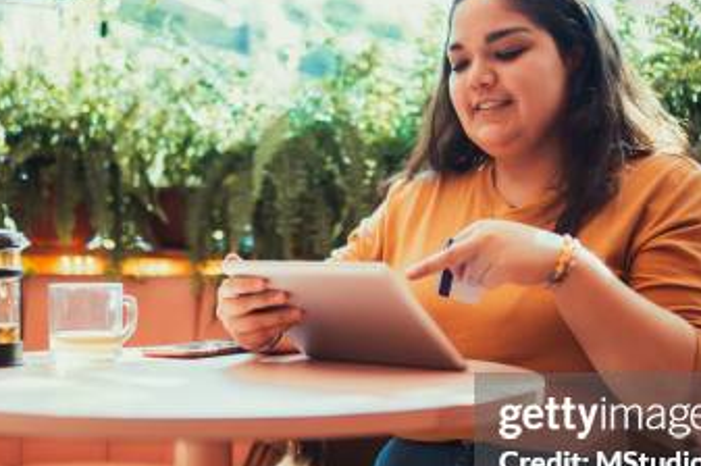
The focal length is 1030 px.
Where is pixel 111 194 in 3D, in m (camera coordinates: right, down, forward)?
(-0.65, -0.10, 2.81)

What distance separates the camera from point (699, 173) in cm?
158

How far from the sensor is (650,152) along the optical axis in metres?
1.67

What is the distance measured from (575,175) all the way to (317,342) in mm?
500

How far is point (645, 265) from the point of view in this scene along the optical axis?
1490 millimetres

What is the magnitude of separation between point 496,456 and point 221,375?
40cm

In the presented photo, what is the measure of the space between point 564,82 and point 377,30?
144cm

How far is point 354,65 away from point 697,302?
5.53 ft

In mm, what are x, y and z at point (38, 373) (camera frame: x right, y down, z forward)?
(-418, 188, 1371)

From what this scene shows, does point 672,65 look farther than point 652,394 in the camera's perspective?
Yes

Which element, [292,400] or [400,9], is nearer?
[292,400]

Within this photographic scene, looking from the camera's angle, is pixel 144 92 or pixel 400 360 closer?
pixel 400 360

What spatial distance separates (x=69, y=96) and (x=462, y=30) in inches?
57.7

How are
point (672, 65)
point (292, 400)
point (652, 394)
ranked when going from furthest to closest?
point (672, 65) > point (652, 394) > point (292, 400)

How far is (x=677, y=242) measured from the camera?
4.86 feet

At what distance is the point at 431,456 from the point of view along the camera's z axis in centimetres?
151

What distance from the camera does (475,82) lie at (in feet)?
5.61

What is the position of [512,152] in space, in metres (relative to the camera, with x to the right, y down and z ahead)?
(0.27, -0.13, 1.75)

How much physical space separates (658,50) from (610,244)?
4.09ft

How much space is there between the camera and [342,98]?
289 centimetres

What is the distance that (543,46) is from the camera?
170 cm

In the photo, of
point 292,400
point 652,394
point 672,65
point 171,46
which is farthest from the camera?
point 171,46

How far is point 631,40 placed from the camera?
108 inches
